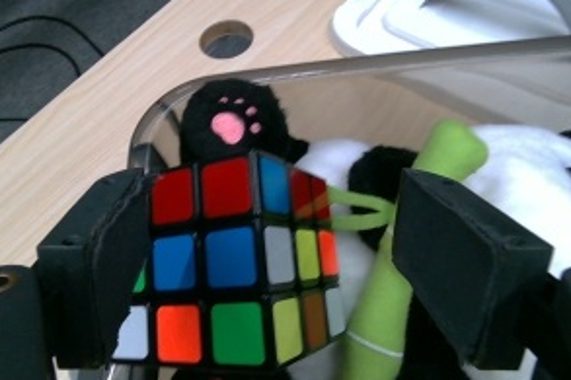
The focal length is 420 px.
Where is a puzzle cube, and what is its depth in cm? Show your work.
Position in the image: (234, 260)
Edges: (228, 158), (228, 369)
Apparent span = 369 - 158 = 211 px
Actual span ≈ 5.5 cm
Distance = focal length * actual span / apparent span = 420 * 5.5 / 211 = 10.9 cm
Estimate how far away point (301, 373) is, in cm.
14.5
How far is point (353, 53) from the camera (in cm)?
35.1
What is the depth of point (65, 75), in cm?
132.1
